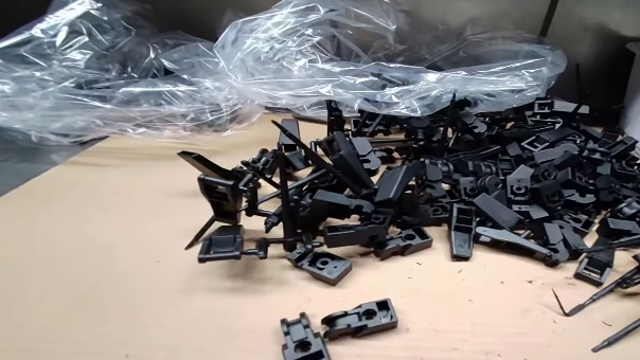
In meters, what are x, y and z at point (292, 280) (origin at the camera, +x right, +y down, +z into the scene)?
(-0.016, 0.085, 0.226)

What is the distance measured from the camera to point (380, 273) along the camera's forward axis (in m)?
0.217

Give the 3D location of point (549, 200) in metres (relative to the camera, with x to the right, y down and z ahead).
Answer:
(0.164, 0.018, 0.209)

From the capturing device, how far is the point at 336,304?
0.665 ft

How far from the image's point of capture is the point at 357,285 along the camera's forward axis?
0.212 meters

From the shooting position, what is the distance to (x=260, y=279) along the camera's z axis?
23.2cm

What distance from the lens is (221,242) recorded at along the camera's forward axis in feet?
0.741

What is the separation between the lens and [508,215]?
0.209 metres

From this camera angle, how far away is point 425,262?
21.6 cm

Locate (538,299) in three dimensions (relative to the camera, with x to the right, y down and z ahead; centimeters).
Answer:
(13.2, 9.9, 17.2)

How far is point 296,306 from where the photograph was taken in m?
0.208

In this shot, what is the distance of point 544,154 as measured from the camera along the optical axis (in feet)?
0.824
